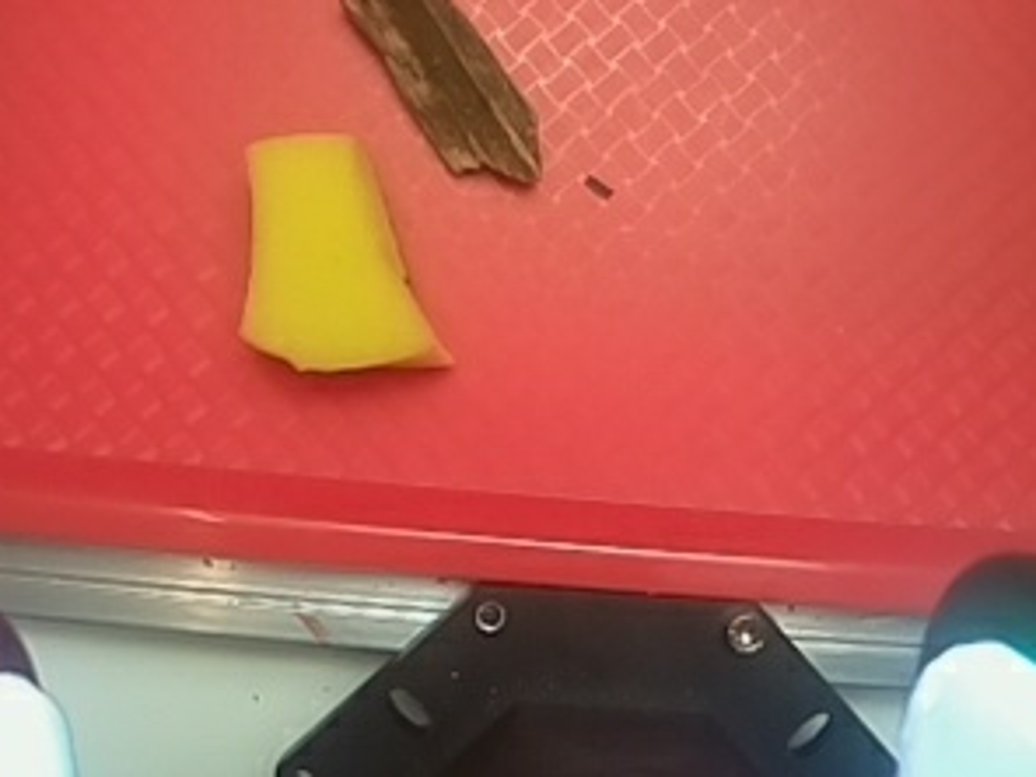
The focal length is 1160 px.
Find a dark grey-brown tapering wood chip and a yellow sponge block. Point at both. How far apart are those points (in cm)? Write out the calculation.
Dark grey-brown tapering wood chip: pixel (442, 61), depth ≈ 27.4 cm
Yellow sponge block: pixel (330, 260), depth ≈ 25.7 cm
Offset across the image ≈ 5.3 cm
Depth offset = 27.4 - 25.7 = 1.7 cm
Distance = √(offset across the image² + depth offset²) = √(5.3² + 1.7²) = 5.6 cm
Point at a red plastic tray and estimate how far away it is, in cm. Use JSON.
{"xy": [897, 435], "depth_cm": 28.0}
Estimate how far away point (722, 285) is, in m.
0.284
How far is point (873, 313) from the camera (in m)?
0.283
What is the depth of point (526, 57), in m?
0.290
